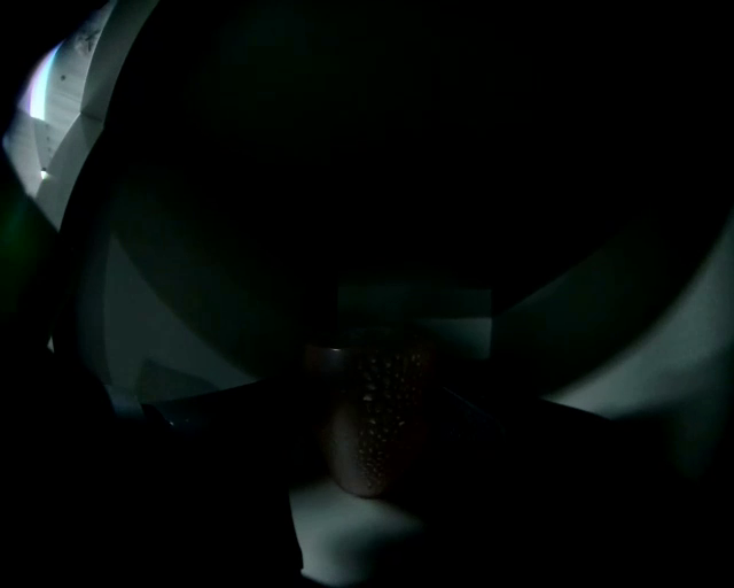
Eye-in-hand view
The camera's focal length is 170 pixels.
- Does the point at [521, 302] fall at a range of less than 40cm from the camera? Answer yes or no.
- Yes.
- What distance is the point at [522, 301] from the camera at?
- 19.1cm or so.
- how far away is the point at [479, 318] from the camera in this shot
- Its depth is about 28.8cm.
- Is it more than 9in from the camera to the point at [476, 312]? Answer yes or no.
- Yes.
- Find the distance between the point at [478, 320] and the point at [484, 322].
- Around 1.2cm.
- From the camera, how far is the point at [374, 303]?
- About 34.0cm.
